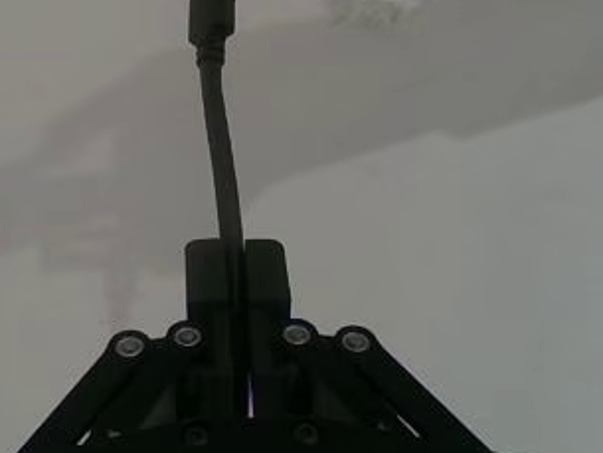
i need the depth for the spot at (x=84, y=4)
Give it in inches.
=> 14.2
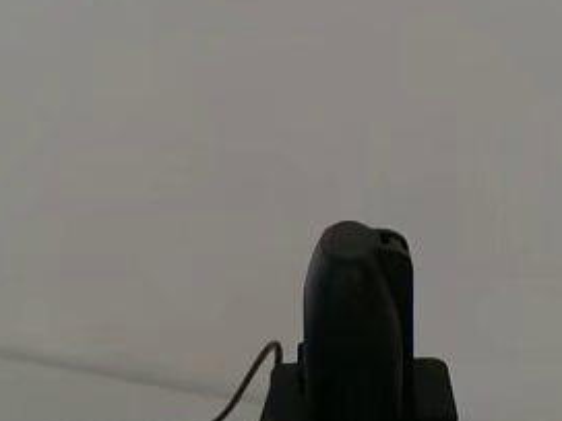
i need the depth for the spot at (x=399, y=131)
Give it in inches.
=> 20.7
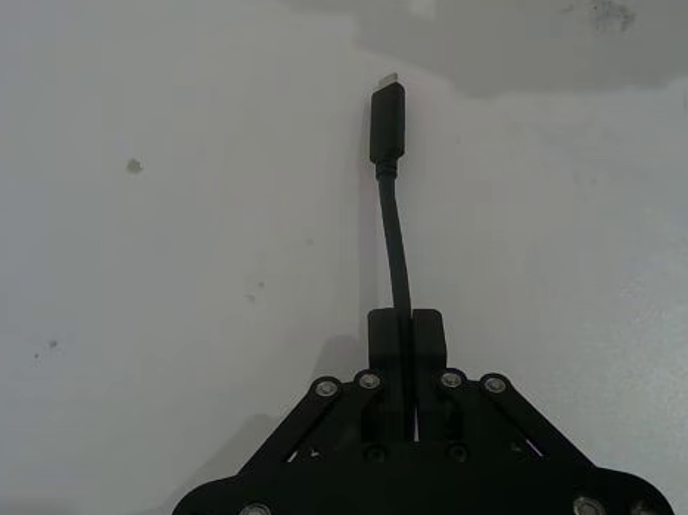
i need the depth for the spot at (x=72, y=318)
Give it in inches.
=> 8.2
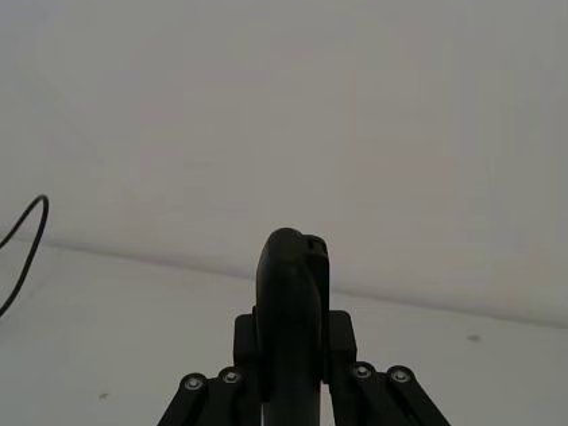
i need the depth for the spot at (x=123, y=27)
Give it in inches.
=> 19.5
